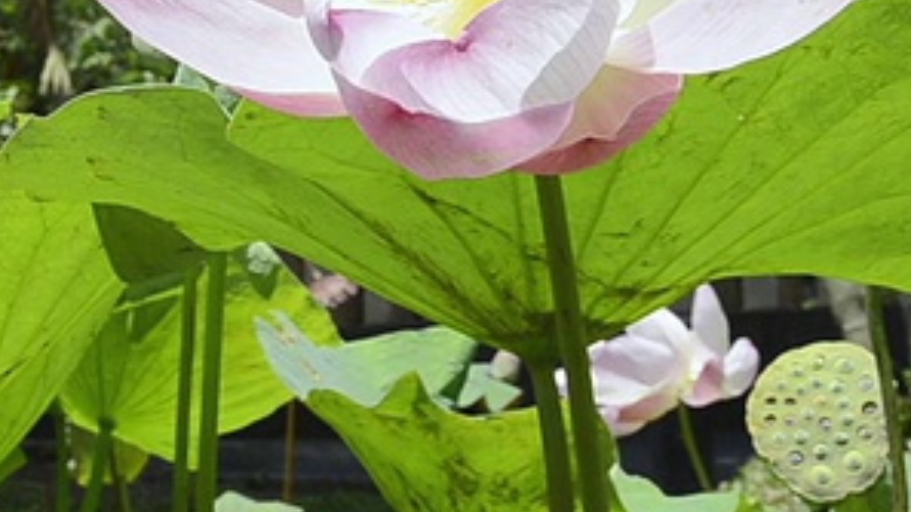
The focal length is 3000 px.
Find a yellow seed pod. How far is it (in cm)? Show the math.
Pixel: (820, 421)
Edges: (808, 347), (835, 501)
Apparent span = √((835 - 808)² + (501 - 347)²) = 156 px
Real span ≈ 8.2 cm
Distance = focal length · real span / apparent span = 3000 · 8.2 / 156 = 157.7 cm
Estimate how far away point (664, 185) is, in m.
1.373
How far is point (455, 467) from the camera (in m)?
1.736
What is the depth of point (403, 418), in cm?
168.9
